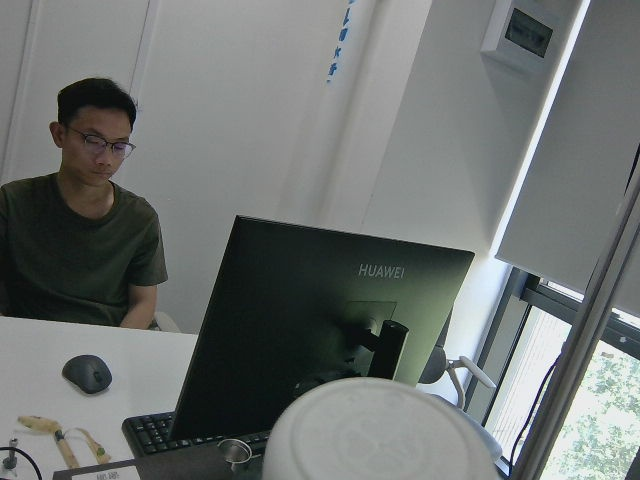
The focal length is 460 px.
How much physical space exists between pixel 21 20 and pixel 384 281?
197.9 cm

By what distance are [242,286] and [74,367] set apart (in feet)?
1.717

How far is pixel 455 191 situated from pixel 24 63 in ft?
6.300

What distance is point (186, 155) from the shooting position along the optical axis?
2.268 meters

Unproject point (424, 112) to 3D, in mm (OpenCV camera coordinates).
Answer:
(429, -524, 1920)

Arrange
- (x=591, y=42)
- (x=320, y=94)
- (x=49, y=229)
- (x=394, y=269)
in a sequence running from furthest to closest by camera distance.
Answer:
(x=320, y=94)
(x=591, y=42)
(x=49, y=229)
(x=394, y=269)

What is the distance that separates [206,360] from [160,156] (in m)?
1.836

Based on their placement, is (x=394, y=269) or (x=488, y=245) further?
(x=488, y=245)

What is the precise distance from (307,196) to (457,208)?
0.703 metres

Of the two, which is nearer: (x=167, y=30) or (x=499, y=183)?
(x=167, y=30)

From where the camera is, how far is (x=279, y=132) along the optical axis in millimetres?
2419

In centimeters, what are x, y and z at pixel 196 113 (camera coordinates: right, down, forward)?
(-60.1, -60.3, 223.0)

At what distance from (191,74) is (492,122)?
1.404 meters

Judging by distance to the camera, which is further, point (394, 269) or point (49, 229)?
point (49, 229)

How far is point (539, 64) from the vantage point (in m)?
2.031

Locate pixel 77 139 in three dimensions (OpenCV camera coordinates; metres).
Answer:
(-0.579, -0.235, 1.097)

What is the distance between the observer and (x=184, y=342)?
3.763 ft

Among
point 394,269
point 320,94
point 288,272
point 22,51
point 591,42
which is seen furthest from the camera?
point 320,94

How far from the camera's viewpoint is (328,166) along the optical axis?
2.208 m

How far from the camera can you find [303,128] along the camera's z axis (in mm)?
2463

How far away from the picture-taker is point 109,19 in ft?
6.497

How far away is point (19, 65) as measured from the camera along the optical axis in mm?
1901

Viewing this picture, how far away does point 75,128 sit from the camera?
1.087m
